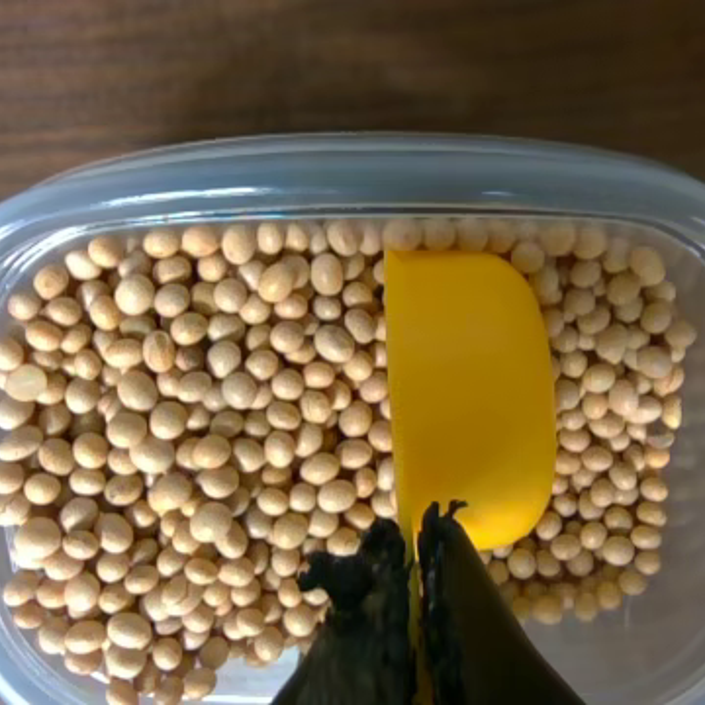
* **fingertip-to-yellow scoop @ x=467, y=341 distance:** 4.1 cm.
